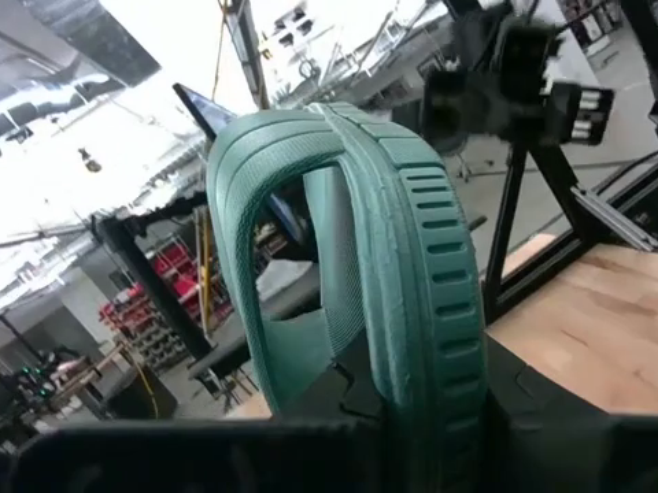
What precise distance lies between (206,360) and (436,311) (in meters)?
1.105

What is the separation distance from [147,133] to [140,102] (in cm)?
27.2

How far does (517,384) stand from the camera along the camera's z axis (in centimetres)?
6.5

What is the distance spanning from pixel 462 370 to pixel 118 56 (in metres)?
4.065

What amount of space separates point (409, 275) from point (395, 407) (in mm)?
21

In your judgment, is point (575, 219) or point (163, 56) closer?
point (575, 219)

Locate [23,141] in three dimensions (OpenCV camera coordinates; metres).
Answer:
(-2.364, -0.817, 3.688)

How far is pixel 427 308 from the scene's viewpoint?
0.069 metres

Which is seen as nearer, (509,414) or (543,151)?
(509,414)

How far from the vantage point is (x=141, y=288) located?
1094mm

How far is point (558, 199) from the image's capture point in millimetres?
707

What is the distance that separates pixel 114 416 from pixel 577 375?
4130 millimetres

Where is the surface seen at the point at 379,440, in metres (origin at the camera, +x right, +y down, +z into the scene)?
(0.007, 0.027, 0.061)

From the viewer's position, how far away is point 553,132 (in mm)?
417

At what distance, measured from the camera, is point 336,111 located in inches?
4.10

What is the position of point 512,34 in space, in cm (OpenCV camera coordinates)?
(18.2, -21.1, 42.5)

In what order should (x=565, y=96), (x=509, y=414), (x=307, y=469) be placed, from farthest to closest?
(x=565, y=96), (x=509, y=414), (x=307, y=469)

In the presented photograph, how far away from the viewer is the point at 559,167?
0.687m

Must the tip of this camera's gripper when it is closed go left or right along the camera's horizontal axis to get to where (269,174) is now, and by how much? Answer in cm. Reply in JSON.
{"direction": "left", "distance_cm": 3.3}

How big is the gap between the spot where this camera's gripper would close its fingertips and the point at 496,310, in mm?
657

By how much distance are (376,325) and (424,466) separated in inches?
0.94

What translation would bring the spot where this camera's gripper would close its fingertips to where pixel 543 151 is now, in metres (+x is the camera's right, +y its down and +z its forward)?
(0.325, -0.174, 0.578)

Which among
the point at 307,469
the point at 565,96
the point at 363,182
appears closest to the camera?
the point at 307,469

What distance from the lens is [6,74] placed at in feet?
10.901

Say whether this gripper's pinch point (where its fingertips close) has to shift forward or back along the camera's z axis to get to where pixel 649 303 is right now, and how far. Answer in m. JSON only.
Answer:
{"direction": "forward", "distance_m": 0.407}

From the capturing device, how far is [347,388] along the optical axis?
0.218 feet
